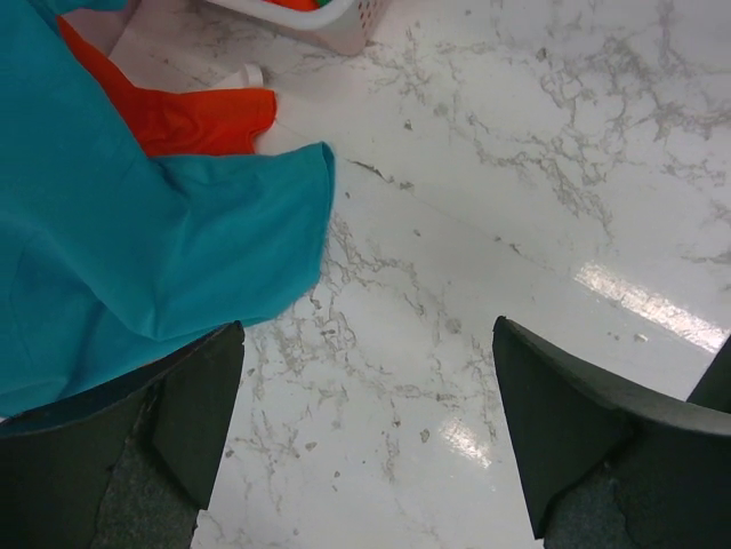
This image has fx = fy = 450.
[INFO] camera depth of point <312, 509>: 38.9 cm.
[INFO] range to point <260, 420>: 41.6 cm.
[INFO] point <345, 125> distance to camera: 43.3 cm.
